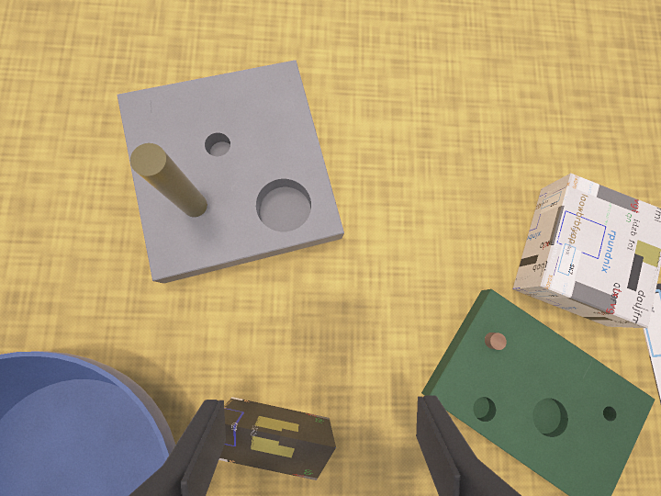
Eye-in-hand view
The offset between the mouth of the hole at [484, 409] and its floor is 0.7 centimeters.
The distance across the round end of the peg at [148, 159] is 1.3 centimeters.
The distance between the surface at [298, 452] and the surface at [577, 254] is 16.4 centimeters.
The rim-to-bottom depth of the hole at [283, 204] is 1.3 centimeters.
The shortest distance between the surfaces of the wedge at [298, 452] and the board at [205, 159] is 6.6 centimeters.
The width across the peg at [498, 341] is 0.8 centimeters.
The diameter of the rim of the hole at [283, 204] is 2.9 centimeters.
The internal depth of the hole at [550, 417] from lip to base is 0.6 centimeters.
